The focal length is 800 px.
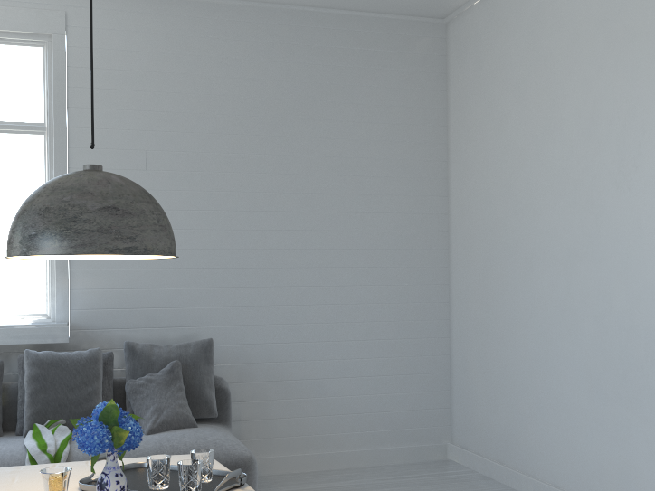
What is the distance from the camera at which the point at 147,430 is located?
5.04 m

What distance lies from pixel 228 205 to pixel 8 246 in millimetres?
3545

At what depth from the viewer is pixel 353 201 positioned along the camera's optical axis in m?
6.52

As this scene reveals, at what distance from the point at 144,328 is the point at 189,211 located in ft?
3.12

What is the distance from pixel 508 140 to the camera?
584 centimetres

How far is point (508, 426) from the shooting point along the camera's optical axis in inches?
228

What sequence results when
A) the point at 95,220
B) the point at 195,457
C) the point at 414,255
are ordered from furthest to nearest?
1. the point at 414,255
2. the point at 195,457
3. the point at 95,220

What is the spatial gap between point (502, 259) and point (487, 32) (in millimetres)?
1740

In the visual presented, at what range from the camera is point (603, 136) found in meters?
4.80

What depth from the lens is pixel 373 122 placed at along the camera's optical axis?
661 centimetres

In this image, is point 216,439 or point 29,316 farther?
point 29,316

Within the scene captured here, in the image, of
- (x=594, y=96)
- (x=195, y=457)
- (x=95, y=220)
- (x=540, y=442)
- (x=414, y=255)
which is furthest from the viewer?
(x=414, y=255)

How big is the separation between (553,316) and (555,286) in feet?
0.65

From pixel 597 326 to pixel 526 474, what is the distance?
1.34 m

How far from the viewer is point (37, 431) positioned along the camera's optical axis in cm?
488

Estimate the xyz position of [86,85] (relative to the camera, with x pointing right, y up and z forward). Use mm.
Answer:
(-1773, 1175, 5936)

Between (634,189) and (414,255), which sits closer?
(634,189)

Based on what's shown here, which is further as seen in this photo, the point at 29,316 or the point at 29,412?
the point at 29,316

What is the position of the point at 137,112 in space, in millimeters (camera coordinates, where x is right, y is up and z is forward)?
(-1419, 993, 6038)

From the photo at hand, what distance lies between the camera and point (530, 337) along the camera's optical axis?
553 cm

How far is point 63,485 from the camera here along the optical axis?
2.44m

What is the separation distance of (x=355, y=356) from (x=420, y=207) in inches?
53.1

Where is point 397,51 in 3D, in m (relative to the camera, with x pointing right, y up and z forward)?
(0.58, 1.60, 6.70)
